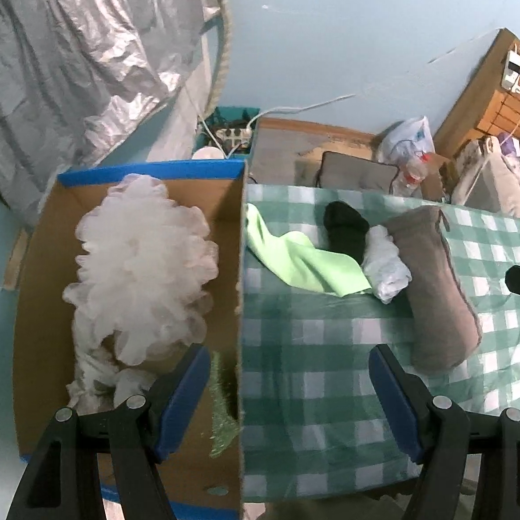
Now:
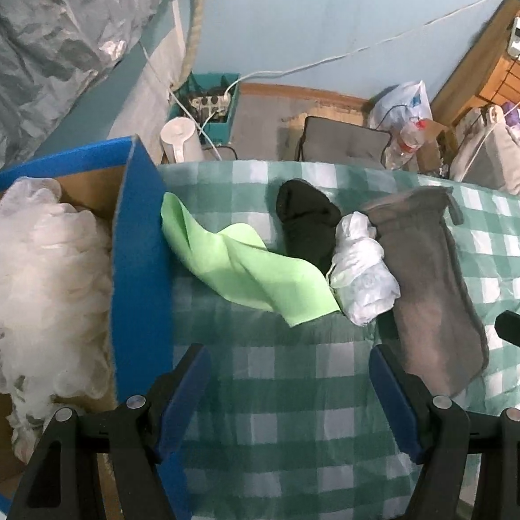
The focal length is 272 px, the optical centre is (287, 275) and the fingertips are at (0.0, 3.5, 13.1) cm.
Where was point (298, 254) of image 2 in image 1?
[341, 251]
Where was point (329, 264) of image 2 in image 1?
[362, 259]
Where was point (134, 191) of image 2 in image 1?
[242, 198]
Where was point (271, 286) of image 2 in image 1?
[325, 271]
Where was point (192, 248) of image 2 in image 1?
[265, 245]
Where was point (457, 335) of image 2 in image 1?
[455, 315]
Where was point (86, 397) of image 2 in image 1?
[182, 345]
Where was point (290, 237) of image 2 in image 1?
[333, 242]
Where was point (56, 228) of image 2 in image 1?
[175, 216]
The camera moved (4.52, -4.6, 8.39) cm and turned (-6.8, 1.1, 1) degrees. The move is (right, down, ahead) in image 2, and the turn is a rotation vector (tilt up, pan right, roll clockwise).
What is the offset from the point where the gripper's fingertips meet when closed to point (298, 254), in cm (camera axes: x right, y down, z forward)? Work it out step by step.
Match in image 1: (341, 251)
Lens distortion: small
Corrected for the turn = (341, 251) rotated by (6.8, -1.1, -1) degrees = (336, 217)
Parallax in x = 336 - 298 = 38 px
Pixels from centre = 336 - 287 = 49 px
Depth = (focal length * move right - pixels from centre * move ahead) / parallax = (272 * 4.52 - 49 * 8.39) / 38 = (1229.44 - 411.11) / 38 = 818.33 / 38 = 21.5 cm
Right of the camera = (x - centre x) * depth / focal length = (298 - 287) * 21.5 / 272 = 0.9 cm
Down from the camera = (y - centre y) * depth / focal length = (254 - 275) * 21.5 / 272 = -1.7 cm
Offset = (right, down, depth) - fingertips = (0.9, -1.7, 21.5) - (0.0, 3.5, 13.1) = (0.9, -5.2, 8.4) cm
Is that point where the fingertips would close? no
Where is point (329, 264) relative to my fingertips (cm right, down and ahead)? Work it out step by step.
Match in image 1: (362, 259)
Lens distortion: small
Corrected for the turn = (362, 259) rotated by (6.8, -1.1, -1) degrees = (357, 225)
Parallax in y = 225 - 264 = -39 px
Pixels from centre = 225 - 275 = -50 px
Depth = (focal length * move down - pixels from centre * move ahead) / parallax = (272 * (-4.6) - (-50) * 8.39) / (-39) = (-1251.2 - (-419.5)) / (-39) = -831.7 / (-39) = 21.3 cm
Right of the camera = (x - centre x) * depth / focal length = (329 - 287) * 21.3 / 272 = 3.3 cm
Down from the camera = (y - centre y) * depth / focal length = (264 - 275) * 21.3 / 272 = -0.9 cm
Offset = (right, down, depth) - fingertips = (3.3, -0.9, 21.3) - (0.0, 3.5, 13.1) = (3.3, -4.4, 8.2) cm
Is that point where the fingertips would close? no
